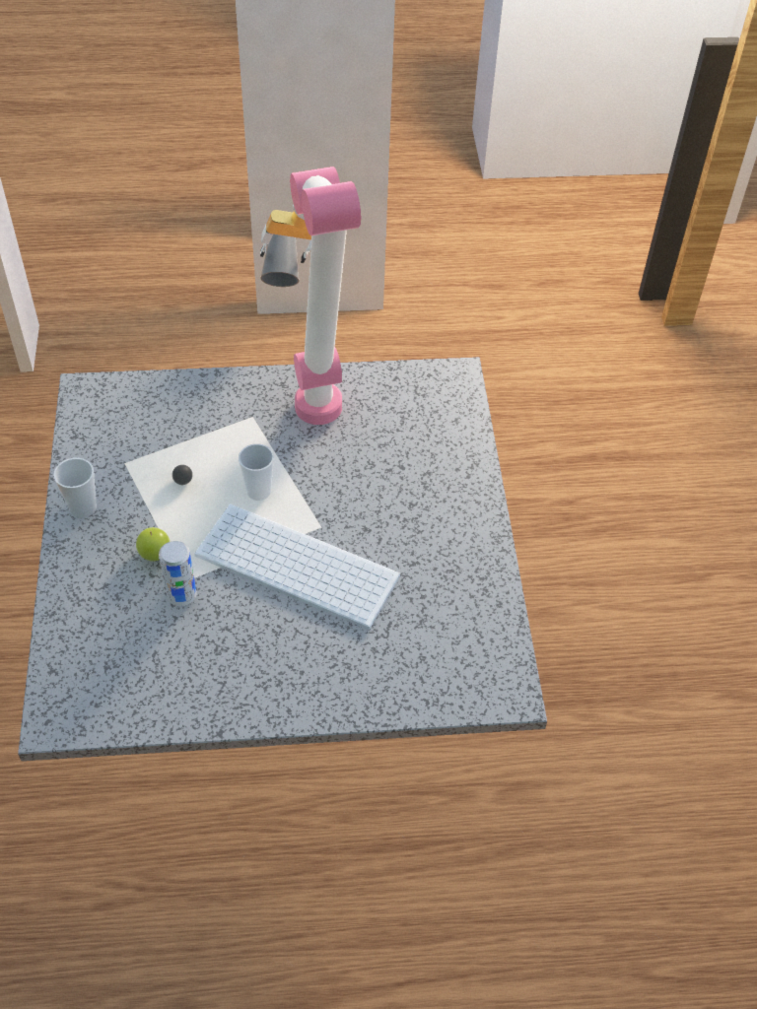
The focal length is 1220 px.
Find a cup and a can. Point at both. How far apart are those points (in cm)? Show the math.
Cup: at (281, 262), depth ≈ 250.7 cm
Can: at (177, 573), depth ≈ 209.9 cm
Offset in the image plane ≈ 63.6 cm
Depth offset = 250.7 - 209.9 = 40.8 cm
Total distance = √(offset in the image plane² + depth offset²) = √(63.6² + 40.8²) = 75.6 cm
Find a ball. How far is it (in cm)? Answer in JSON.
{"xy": [182, 474], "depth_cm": 232.6}
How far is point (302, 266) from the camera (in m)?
3.686
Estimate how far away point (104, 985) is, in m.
2.553
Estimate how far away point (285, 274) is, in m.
2.576
